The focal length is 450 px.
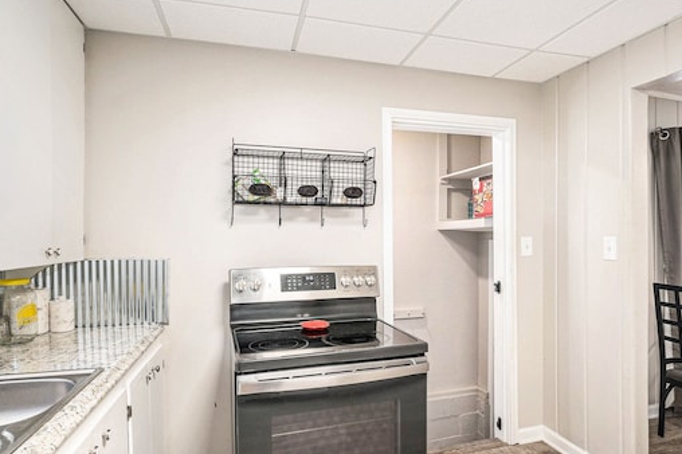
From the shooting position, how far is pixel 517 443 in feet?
8.75

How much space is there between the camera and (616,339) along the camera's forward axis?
2204 mm

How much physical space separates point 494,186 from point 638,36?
1.06 m

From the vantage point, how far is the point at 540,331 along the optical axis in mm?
2763

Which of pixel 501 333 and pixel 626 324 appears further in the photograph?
pixel 501 333

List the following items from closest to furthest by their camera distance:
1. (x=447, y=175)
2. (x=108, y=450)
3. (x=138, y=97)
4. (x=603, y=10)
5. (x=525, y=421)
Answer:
(x=108, y=450) < (x=603, y=10) < (x=138, y=97) < (x=525, y=421) < (x=447, y=175)

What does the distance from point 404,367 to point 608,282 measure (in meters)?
1.28

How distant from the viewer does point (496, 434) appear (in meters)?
2.81

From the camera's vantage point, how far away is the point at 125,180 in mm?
2194

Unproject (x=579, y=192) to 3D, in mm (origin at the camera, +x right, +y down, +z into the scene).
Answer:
(1366, -195, 2486)

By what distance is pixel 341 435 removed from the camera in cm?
172

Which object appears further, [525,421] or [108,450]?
[525,421]

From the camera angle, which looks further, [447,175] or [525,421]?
[447,175]

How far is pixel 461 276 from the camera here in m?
3.58

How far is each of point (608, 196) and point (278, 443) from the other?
6.59ft

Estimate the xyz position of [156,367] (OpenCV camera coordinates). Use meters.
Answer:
(-0.80, 0.62, 1.98)

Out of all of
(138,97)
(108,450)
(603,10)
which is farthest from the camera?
(138,97)

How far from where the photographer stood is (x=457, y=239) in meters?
3.57

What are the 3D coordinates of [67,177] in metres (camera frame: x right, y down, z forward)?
(-1.14, -0.20, 1.93)

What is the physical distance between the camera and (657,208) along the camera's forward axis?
309 cm

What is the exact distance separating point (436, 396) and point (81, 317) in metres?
2.53

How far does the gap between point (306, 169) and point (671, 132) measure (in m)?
2.62

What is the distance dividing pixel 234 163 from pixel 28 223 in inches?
37.1
